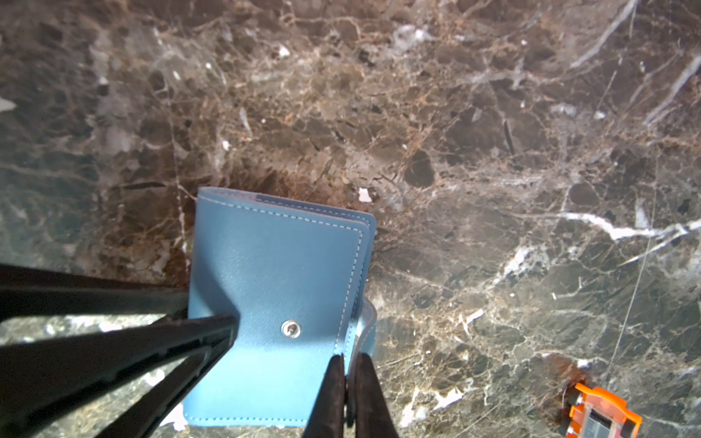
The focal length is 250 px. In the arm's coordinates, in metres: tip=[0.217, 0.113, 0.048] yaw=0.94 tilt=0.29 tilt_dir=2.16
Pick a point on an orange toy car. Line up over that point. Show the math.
Orange toy car: at (599, 413)
Spot straight below the gripper: (340, 331)
Offset right in the picture ≈ 0.164 m
Offset up in the picture ≈ -0.070 m
Picture right, in the arm's axes = (cos(yaw), sin(yaw)) = (cos(0.94), sin(0.94)) = (0.590, 0.808)
Picture up, in the arm's axes = (-sin(yaw), cos(yaw)) = (-0.808, 0.590)
Move = offset right × picture right + offset up × picture up = 0.164 × (0.590, 0.808) + (-0.070) × (-0.808, 0.590) = (0.153, 0.091) m
Target = tip + move = (0.217, 0.113) + (0.153, 0.091) = (0.370, 0.204) m
Distance to move = √(0.153² + 0.091²) = 0.178 m
Lined up to begin with (within 0.02 m)? 0.178 ≥ 0.02, so no
